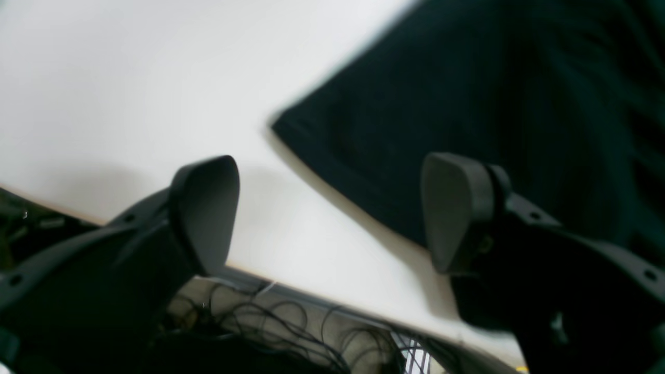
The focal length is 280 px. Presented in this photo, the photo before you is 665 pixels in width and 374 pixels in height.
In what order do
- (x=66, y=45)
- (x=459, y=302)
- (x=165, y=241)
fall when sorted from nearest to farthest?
(x=165, y=241)
(x=459, y=302)
(x=66, y=45)

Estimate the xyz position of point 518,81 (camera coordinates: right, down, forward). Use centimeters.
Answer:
(11.8, -7.2, 18.4)

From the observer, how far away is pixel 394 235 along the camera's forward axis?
6.60 inches

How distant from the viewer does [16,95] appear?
213 mm

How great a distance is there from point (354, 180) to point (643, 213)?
0.16 meters

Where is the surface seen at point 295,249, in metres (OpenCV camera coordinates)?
(-0.026, 0.035, 0.169)

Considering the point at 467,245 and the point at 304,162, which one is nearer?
the point at 467,245

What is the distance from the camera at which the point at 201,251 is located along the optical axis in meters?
0.08

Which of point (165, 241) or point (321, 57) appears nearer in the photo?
point (165, 241)

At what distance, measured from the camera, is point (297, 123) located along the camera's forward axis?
0.19m

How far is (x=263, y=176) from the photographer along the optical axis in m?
0.18

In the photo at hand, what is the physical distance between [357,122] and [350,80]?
33 mm

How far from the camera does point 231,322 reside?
823 mm

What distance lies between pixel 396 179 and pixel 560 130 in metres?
0.10

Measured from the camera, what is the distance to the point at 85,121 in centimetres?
20.2

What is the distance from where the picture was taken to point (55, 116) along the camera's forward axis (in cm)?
20.5

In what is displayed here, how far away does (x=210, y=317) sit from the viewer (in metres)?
0.83

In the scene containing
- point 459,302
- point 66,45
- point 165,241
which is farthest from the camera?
point 66,45

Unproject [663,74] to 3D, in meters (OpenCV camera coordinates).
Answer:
(0.208, -0.074, 0.175)

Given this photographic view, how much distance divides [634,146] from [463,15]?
13.8 cm

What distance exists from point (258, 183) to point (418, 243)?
10.4 cm

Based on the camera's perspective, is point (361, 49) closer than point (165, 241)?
No

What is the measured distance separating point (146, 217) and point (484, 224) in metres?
0.09
